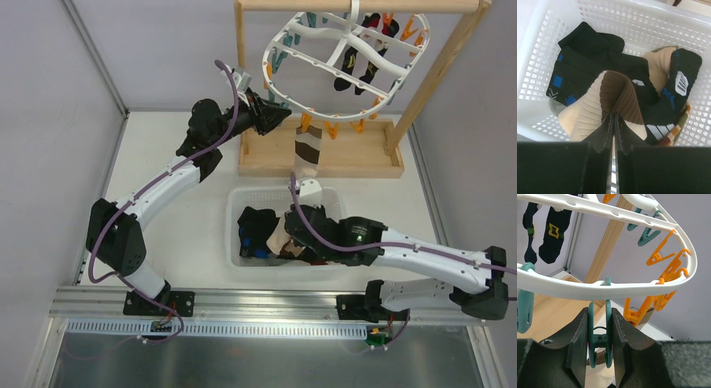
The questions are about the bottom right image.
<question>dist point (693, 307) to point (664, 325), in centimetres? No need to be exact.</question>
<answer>The distance is about 17 centimetres.</answer>
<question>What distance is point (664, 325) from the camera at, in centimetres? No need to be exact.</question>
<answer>About 84 centimetres from the camera.</answer>
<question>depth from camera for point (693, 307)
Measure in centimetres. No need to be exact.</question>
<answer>75 centimetres, roughly.</answer>
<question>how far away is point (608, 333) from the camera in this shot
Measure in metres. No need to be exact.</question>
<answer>0.13 metres.</answer>
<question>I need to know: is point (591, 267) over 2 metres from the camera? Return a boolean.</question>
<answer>false</answer>
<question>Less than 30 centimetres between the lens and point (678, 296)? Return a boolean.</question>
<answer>false</answer>
